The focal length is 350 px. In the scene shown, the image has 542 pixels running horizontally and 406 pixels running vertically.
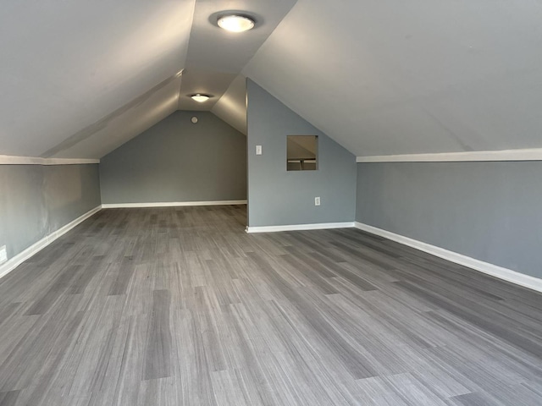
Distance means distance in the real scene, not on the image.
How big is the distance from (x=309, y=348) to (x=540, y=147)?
7.06ft

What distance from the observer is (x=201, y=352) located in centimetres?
172

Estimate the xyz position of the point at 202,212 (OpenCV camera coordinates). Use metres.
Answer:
(-1.25, 0.18, 6.36)

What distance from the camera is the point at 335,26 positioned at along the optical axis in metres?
2.45

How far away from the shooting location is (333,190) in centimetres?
486

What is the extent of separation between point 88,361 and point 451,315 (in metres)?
2.02

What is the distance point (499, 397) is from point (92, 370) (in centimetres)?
173

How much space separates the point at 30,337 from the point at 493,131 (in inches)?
128

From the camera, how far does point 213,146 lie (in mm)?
7402

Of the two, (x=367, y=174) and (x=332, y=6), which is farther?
(x=367, y=174)

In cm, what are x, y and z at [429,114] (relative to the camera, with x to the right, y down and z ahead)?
(129, -72, 283)

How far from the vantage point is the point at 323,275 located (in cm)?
288

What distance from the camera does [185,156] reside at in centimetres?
729

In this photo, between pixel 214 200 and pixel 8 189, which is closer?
pixel 8 189

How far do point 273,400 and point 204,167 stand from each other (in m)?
6.36

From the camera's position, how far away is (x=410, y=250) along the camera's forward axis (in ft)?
11.9

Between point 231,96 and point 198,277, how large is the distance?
11.4 ft

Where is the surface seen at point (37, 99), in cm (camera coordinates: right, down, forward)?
(-149, -66, 222)

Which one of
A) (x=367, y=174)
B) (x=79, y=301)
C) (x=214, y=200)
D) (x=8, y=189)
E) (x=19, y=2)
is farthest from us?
(x=214, y=200)

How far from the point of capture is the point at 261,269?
9.97ft

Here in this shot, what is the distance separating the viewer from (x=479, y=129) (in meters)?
2.64

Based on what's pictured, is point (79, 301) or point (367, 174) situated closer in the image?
point (79, 301)

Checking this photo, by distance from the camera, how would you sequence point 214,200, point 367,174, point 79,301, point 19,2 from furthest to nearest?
1. point 214,200
2. point 367,174
3. point 79,301
4. point 19,2
